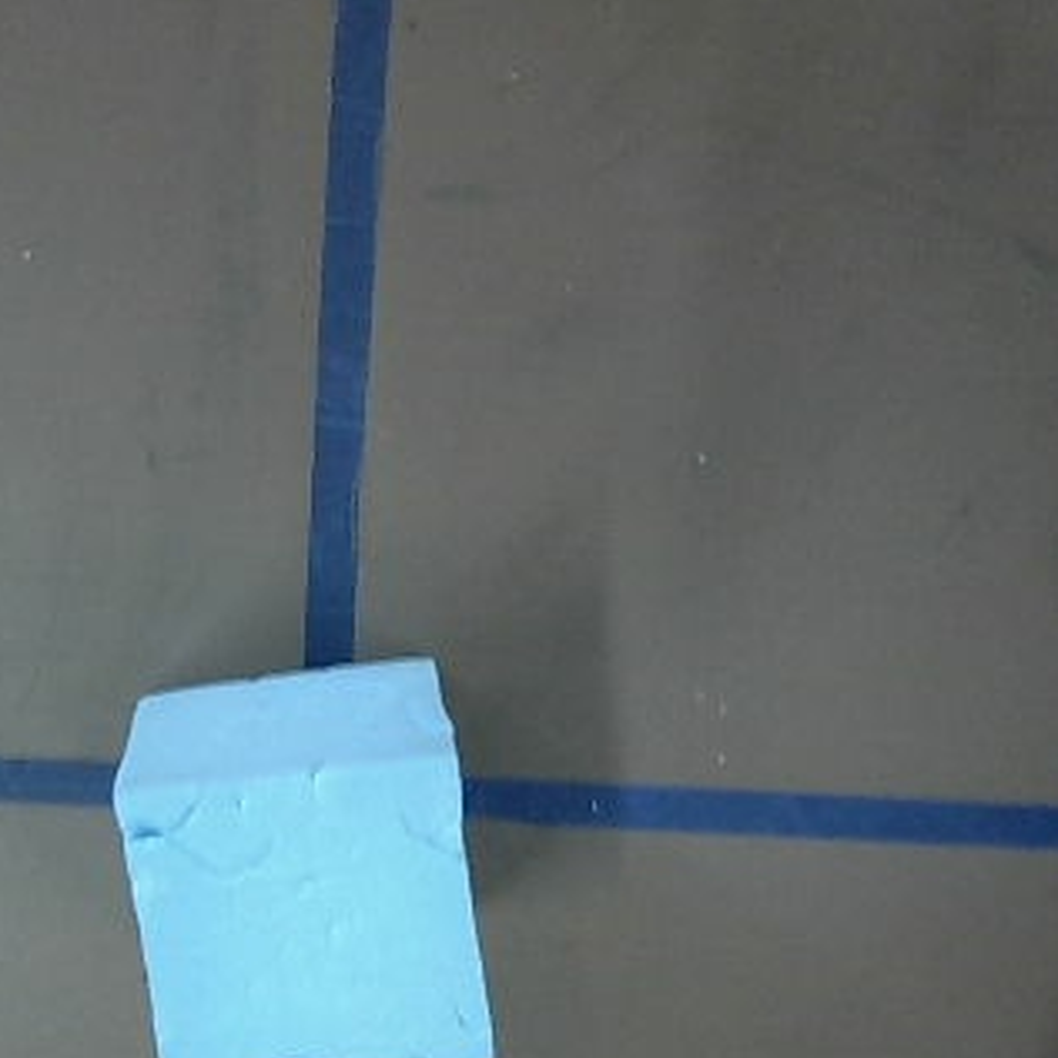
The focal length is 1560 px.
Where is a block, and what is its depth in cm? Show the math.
Location: (286, 805)
Edges: (135, 904), (463, 860)
Span in pixels = √((463 − 135)² + (904 − 860)²) = 331 px
Real span ≈ 5.7 cm
Depth = focal length × real span ÷ span in pixels = 1560 × 5.7 ÷ 331 = 26.9 cm
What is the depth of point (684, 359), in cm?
30.0
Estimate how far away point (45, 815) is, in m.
0.330
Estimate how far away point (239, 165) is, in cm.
28.9
